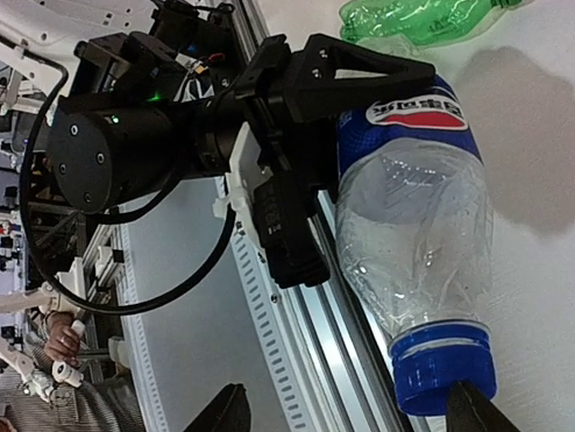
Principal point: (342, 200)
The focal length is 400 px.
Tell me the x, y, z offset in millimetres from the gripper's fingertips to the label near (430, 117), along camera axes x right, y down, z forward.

37, -90, 78

